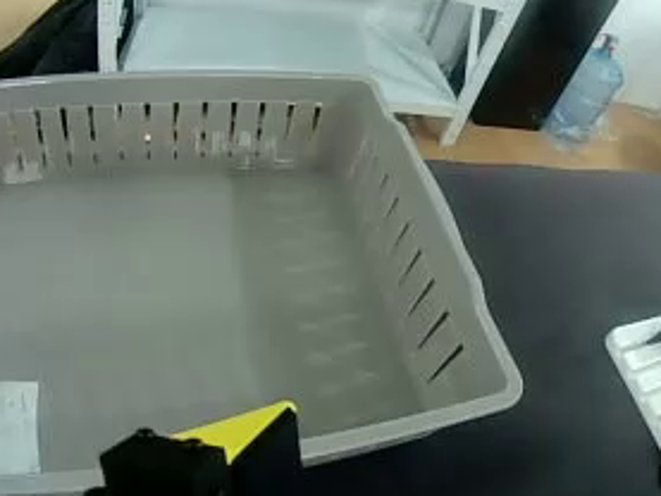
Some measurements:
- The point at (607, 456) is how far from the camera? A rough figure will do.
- about 265 mm
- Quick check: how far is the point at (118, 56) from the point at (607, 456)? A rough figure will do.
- about 1573 mm
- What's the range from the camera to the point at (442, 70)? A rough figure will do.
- about 1769 mm
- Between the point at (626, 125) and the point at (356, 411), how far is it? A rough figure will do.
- about 2430 mm
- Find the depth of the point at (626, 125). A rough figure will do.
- about 2109 mm
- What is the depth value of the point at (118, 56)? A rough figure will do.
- about 1382 mm
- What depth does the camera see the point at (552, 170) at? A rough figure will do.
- about 453 mm
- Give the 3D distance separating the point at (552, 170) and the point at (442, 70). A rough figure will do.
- about 1454 mm
